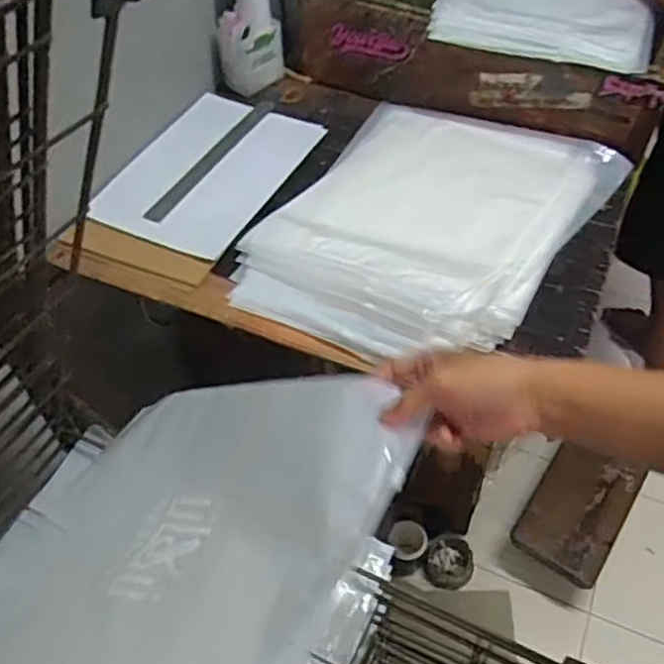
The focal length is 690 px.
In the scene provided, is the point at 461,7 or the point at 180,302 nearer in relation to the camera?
the point at 180,302

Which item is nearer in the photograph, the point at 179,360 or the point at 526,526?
the point at 179,360

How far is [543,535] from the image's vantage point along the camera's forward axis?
130.4 cm

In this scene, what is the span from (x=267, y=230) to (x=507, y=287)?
325 mm

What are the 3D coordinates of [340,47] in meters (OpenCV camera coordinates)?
(0.013, -0.451, 1.077)

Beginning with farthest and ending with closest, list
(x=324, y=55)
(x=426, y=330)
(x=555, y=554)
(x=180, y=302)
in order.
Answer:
(x=555, y=554) → (x=324, y=55) → (x=180, y=302) → (x=426, y=330)

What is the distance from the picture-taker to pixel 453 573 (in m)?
1.35

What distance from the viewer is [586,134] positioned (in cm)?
100.4

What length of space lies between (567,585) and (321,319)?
2.847 feet

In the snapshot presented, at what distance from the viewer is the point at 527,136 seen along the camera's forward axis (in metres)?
1.02

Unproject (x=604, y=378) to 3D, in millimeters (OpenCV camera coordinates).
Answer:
(188, 32, 467)

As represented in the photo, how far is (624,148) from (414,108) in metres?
0.33

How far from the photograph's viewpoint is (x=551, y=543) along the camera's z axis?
4.256 ft

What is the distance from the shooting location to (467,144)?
103.6 cm

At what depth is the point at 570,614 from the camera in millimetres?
1308

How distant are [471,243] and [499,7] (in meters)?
0.37

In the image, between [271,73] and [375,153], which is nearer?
[375,153]

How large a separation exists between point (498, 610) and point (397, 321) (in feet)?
2.59

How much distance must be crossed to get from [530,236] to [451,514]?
69.2 cm

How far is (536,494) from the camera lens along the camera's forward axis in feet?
4.37

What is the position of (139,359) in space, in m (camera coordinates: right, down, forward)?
(-0.255, 0.035, 0.944)

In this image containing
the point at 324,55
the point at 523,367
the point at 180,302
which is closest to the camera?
the point at 523,367

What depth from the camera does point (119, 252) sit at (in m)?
0.91
